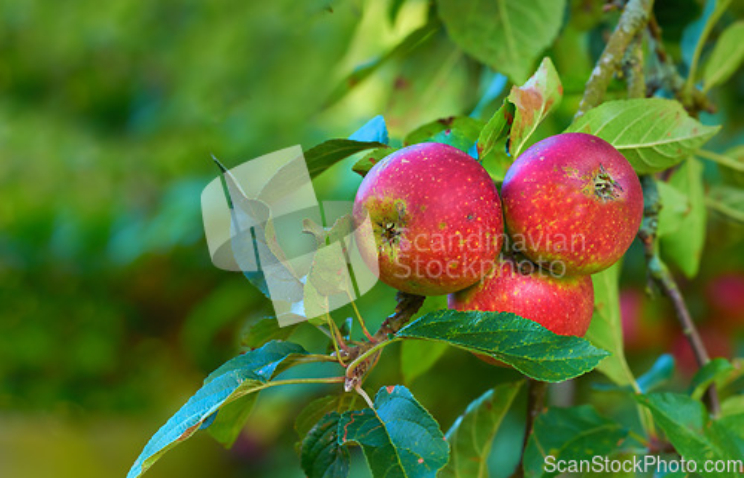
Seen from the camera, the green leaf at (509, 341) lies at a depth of 427 millimetres.
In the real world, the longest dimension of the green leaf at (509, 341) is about 83 millimetres.
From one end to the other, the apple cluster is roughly 130 millimetres.
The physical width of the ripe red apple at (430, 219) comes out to 68 millimetres.
